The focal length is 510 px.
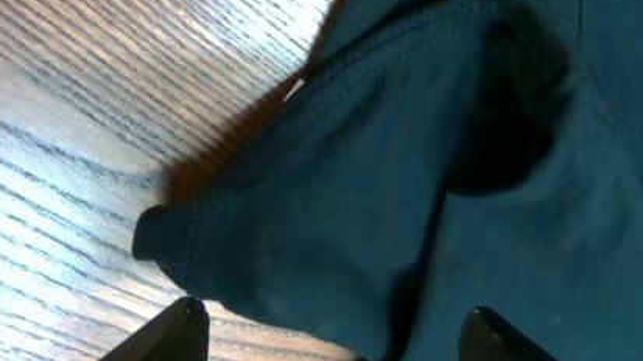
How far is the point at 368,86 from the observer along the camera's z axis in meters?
0.16

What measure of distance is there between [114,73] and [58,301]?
0.08m

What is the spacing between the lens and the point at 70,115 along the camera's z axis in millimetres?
150

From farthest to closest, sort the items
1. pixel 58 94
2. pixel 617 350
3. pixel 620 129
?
pixel 617 350, pixel 620 129, pixel 58 94

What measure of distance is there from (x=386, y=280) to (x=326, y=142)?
2.28 inches

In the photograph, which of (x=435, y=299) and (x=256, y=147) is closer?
(x=256, y=147)

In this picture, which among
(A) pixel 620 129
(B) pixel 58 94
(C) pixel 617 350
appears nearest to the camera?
(B) pixel 58 94

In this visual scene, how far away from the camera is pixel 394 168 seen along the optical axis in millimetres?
168

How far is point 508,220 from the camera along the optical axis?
17.9cm

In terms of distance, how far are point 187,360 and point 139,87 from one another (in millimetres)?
92

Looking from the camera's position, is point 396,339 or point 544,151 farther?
point 396,339

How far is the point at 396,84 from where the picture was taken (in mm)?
159

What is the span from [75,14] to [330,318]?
0.406ft

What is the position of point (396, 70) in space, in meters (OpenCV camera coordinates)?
(0.024, -0.035, 0.157)

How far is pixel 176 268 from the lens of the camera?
0.493 ft

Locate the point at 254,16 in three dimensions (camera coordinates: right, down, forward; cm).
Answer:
(-2.0, -4.9, 15.0)

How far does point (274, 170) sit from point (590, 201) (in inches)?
4.41

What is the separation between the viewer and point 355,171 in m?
0.16

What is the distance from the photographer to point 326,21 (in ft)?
0.51

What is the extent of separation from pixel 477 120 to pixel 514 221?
3.9 centimetres

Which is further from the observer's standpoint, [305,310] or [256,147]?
[305,310]

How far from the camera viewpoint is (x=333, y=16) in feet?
0.51

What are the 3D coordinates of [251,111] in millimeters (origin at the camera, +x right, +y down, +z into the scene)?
(-22, -22, 161)
